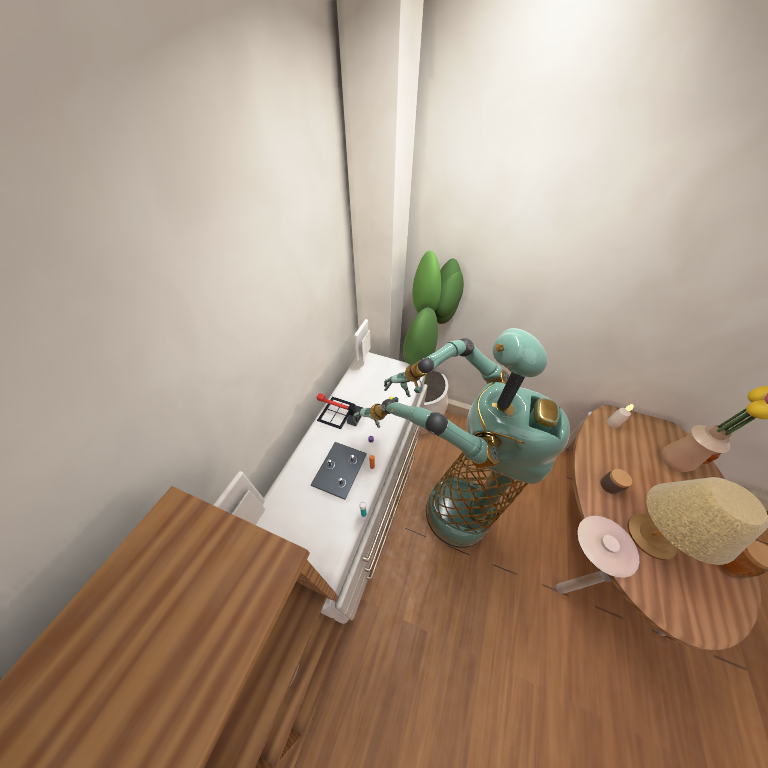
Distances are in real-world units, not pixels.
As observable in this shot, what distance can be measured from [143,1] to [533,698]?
261.4 cm

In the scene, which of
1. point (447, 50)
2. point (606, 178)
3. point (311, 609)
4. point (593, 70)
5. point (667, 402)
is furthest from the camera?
point (667, 402)

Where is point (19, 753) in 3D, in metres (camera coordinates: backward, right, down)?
(-0.428, -0.524, 0.531)

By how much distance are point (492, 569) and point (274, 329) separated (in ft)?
5.927

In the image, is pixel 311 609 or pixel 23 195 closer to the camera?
pixel 23 195

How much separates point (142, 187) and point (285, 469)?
1022 mm

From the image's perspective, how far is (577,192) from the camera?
4.112 feet

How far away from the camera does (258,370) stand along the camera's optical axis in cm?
109.8

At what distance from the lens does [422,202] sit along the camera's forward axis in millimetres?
1499

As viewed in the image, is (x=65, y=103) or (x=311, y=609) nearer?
(x=65, y=103)

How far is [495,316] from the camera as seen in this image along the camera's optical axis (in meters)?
1.793

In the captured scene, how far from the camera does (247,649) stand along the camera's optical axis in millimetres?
504

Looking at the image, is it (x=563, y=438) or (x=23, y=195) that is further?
(x=563, y=438)

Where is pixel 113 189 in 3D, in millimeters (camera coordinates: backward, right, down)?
(-554, -503, -362)

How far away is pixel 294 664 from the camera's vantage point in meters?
0.862

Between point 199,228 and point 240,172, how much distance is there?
0.205 metres

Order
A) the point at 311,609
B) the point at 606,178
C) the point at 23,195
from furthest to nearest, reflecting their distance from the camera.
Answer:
the point at 606,178 > the point at 311,609 > the point at 23,195

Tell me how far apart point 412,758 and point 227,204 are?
223.9cm

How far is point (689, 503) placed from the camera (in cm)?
113.7

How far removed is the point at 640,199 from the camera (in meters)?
1.198

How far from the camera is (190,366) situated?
32.27 inches

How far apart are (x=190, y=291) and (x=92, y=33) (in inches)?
16.92

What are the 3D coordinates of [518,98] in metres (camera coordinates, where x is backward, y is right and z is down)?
(-1.125, 0.508, -1.077)
